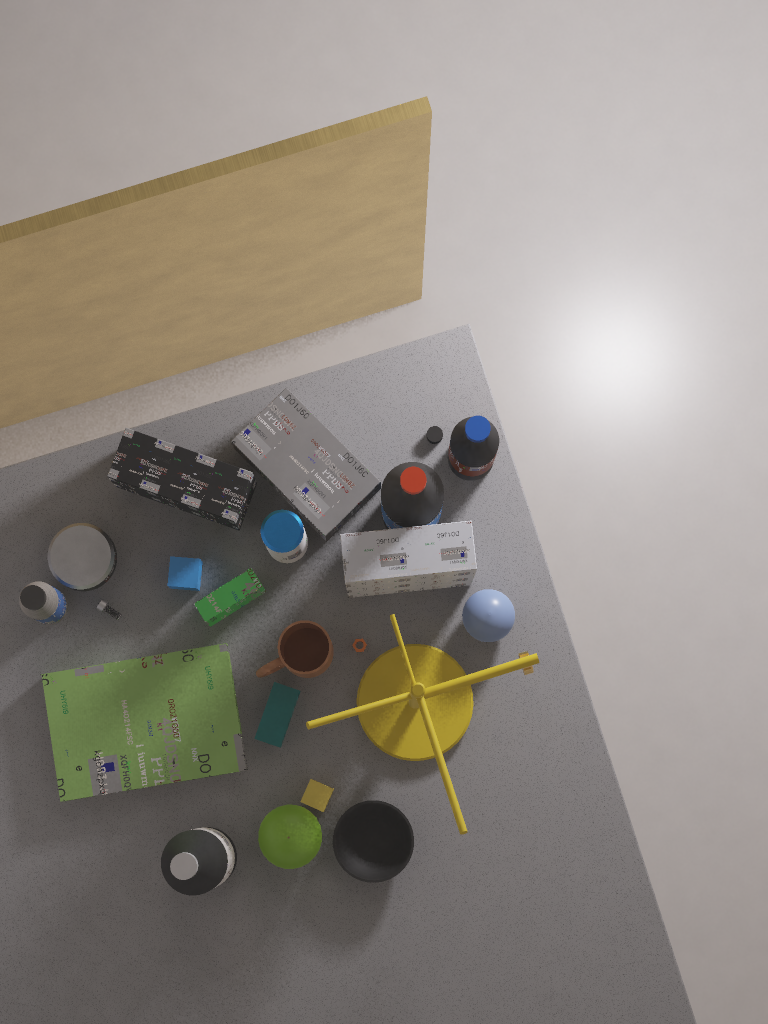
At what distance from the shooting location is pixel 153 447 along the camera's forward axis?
8.723 feet

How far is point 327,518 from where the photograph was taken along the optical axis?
2.68 metres

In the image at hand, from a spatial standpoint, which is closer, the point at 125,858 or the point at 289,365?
the point at 125,858

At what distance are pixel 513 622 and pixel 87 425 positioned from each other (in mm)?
1083

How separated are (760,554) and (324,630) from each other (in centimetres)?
108.5

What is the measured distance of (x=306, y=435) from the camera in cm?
269.4

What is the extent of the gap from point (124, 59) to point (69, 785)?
142.8cm

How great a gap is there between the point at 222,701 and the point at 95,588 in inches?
8.65

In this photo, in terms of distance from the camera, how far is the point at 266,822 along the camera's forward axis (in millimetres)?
2637

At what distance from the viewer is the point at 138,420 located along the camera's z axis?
3.50 meters

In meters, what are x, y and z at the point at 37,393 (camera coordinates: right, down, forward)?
(-0.542, -0.185, 3.340)

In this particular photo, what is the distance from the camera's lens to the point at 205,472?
2.65m

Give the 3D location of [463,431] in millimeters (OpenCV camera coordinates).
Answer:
(96, -97, 2577)

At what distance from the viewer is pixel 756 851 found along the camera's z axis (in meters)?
3.41

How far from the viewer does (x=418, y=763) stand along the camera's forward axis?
2703mm

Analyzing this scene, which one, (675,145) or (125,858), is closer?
(125,858)

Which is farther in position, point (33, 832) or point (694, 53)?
point (694, 53)
